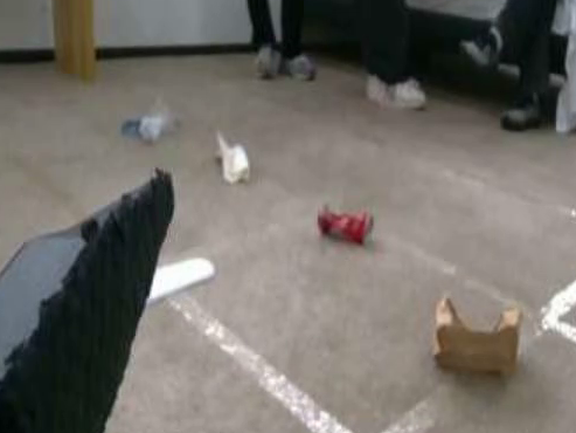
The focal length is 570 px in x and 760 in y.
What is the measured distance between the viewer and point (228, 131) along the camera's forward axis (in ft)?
7.04

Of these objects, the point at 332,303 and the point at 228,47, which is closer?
the point at 332,303

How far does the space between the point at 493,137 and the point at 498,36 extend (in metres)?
0.40

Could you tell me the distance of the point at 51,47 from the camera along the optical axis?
9.756ft

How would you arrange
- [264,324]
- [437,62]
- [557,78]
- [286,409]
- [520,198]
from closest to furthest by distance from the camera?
[286,409], [264,324], [520,198], [557,78], [437,62]

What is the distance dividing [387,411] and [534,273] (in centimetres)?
60.4

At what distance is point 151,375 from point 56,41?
229.9cm

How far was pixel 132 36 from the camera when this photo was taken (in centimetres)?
319.3

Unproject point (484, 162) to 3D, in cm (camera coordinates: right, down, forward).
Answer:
(71.4, -14.8, 199.3)

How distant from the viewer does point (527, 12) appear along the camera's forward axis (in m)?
2.44

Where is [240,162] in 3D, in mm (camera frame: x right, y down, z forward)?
(-134, -121, 1705)

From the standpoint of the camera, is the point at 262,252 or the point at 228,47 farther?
the point at 228,47

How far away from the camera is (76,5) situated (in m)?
2.65

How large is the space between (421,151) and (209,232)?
979mm

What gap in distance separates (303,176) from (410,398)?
93.8 cm

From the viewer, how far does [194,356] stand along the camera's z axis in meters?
0.97

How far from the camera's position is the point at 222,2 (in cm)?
348.7

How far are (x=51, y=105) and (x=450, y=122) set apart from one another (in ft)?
5.32

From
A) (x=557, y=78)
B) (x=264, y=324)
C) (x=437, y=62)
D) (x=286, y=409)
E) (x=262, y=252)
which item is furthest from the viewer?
(x=437, y=62)

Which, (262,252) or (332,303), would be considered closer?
(332,303)

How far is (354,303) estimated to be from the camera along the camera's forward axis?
1.14m

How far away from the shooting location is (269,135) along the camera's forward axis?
2.12 meters

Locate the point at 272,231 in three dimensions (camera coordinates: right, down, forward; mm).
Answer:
(-32, 26, 1415)
